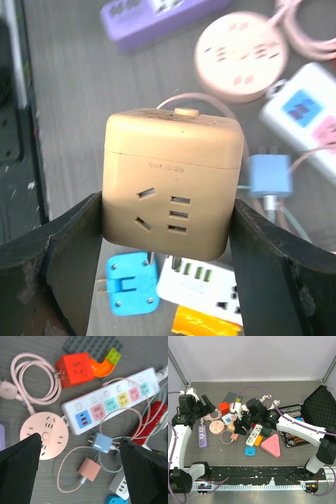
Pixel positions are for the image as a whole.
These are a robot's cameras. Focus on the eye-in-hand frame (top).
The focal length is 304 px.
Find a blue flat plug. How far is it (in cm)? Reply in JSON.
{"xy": [128, 283], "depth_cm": 33.1}
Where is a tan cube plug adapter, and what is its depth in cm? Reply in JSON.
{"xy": [172, 185], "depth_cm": 12.2}
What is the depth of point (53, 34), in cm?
40.0
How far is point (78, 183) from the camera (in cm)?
36.8
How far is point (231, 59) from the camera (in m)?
0.34
